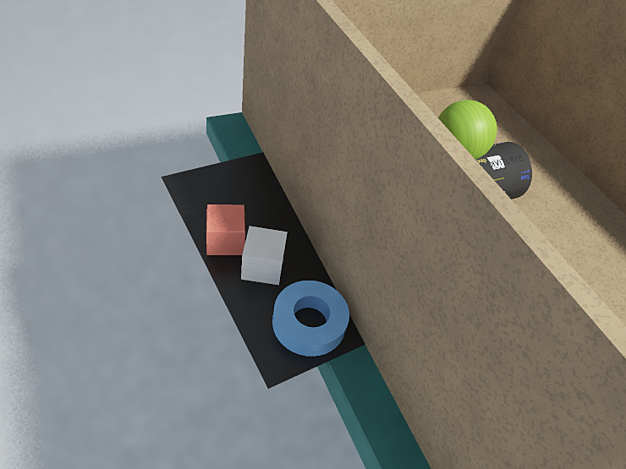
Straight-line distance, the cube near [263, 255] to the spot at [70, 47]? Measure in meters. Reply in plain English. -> Just about 1.709 m.
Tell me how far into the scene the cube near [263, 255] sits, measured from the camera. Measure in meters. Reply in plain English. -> Depth: 0.453 m.
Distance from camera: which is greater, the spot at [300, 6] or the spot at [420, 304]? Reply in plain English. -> The spot at [300, 6] is further away.
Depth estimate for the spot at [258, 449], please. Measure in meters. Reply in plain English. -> 0.982 m from the camera.
